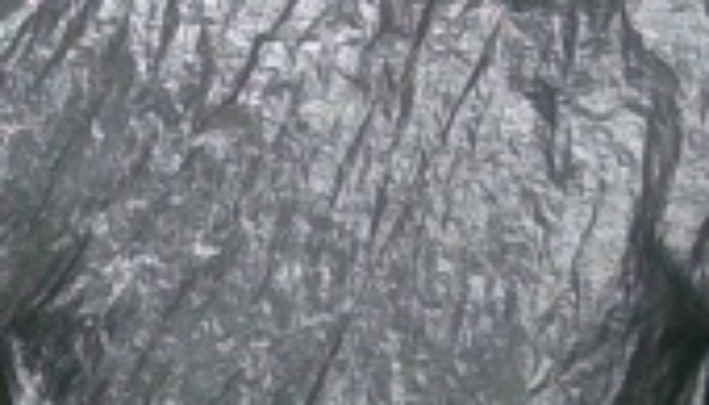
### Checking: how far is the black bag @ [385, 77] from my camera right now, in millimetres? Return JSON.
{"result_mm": 116}

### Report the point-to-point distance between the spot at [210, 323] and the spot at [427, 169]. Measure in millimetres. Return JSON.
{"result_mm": 32}

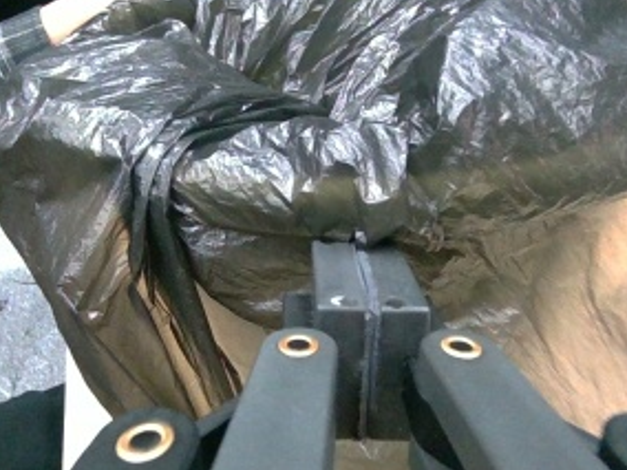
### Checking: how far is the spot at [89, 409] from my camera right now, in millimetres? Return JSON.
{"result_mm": 278}

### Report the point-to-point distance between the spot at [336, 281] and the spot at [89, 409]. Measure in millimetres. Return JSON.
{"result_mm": 251}

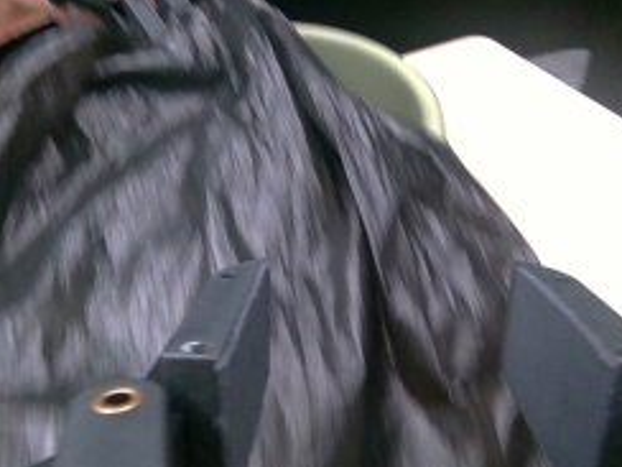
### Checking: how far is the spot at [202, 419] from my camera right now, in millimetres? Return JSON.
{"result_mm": 71}

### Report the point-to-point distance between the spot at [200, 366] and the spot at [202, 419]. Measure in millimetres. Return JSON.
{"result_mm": 7}

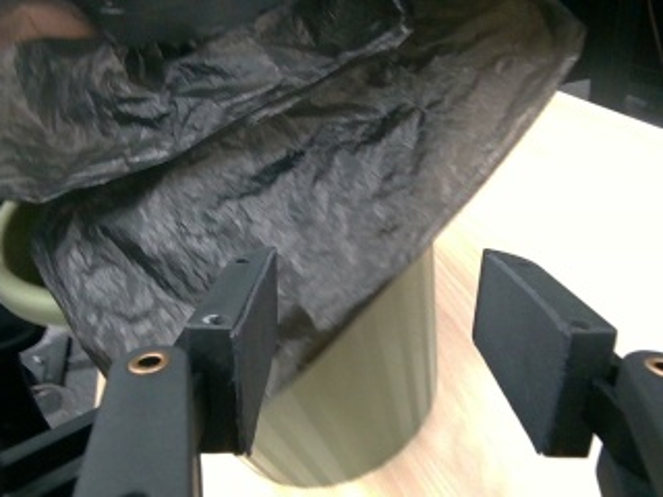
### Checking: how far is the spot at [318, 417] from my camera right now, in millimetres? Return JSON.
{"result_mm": 221}

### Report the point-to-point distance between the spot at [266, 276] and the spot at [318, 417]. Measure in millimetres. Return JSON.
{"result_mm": 152}

